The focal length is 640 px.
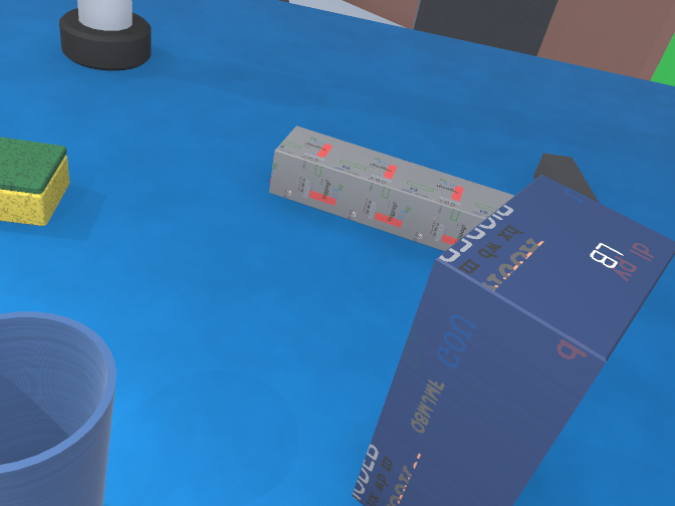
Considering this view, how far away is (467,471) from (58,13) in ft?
2.277

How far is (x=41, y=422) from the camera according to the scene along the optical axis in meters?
0.273

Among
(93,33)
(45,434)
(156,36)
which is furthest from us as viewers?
(156,36)

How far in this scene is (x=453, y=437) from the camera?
261 millimetres

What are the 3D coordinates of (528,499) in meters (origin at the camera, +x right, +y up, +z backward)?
(0.103, -0.132, -0.343)

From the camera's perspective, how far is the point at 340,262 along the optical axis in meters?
0.471

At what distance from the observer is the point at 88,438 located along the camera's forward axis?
0.700ft

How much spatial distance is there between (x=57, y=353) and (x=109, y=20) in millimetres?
471

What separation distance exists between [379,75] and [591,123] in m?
0.257

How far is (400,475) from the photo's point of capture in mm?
293

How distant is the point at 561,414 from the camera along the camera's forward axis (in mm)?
222

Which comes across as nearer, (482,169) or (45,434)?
(45,434)

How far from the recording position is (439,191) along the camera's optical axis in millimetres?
495

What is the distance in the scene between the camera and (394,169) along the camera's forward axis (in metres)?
0.509

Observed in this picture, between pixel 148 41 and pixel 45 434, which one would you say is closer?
pixel 45 434

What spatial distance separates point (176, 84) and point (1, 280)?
31.1 centimetres

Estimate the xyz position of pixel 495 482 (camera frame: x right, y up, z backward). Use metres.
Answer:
(0.063, -0.092, -0.256)
